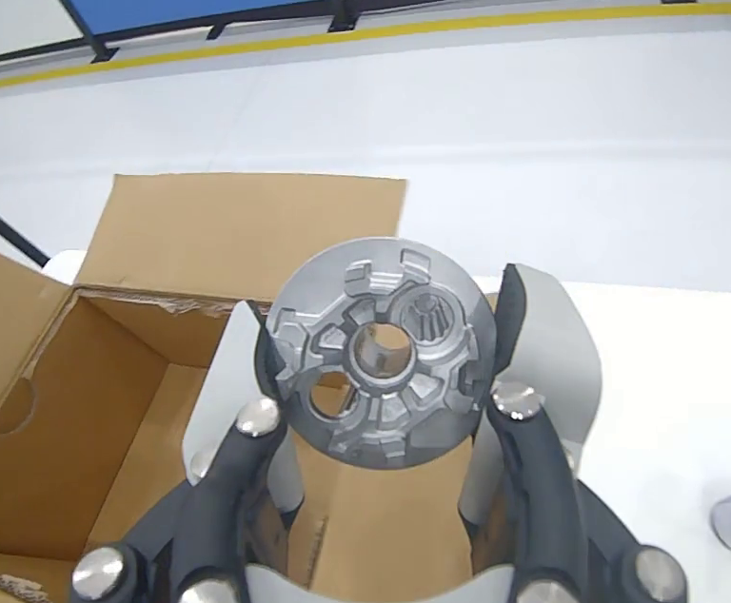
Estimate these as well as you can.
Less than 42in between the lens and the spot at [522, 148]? No
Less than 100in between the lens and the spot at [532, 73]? Yes
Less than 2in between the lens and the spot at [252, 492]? No
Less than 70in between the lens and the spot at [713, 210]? Yes
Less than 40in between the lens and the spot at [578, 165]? No
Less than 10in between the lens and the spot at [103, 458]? No
